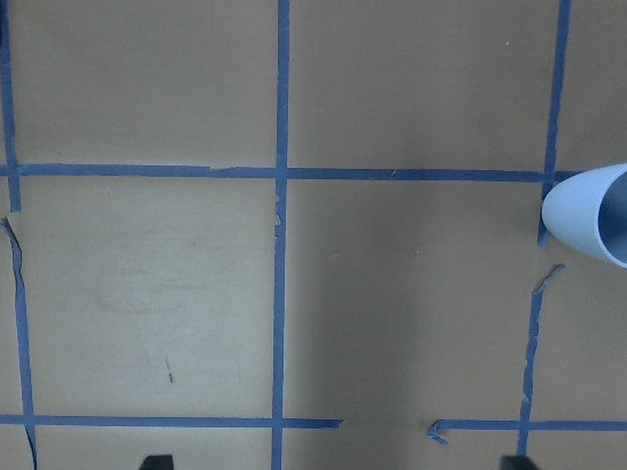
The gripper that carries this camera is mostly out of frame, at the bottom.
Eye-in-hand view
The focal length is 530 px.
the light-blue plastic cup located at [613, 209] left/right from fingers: right by 26.9 centimeters
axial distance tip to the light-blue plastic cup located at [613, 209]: 32.1 centimeters
